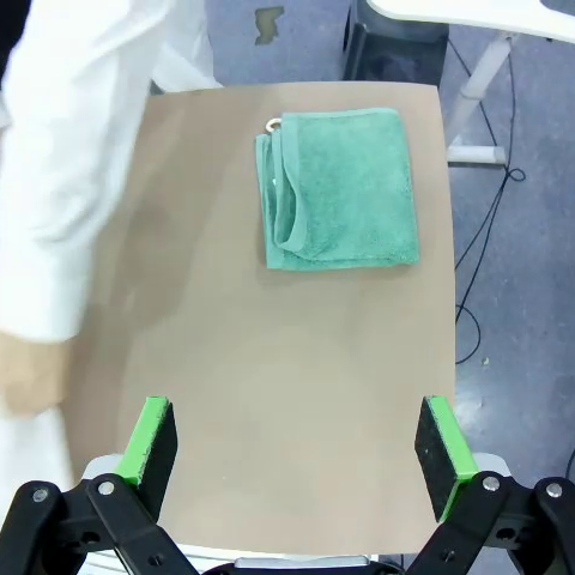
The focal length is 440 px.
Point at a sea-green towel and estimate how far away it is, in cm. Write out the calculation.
Position in the image: (332, 168)
Edge pixels: (261, 197), (410, 182)
Span in the image = √((410 - 261)² + (197 - 182)²) = 150 px
Actual span ≈ 17.4 cm
Depth = focal length · actual span / span in the image = 440 · 17.4 / 150 = 51.0 cm
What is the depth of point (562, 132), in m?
1.32
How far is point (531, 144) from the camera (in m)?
1.34
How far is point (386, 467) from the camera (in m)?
0.48
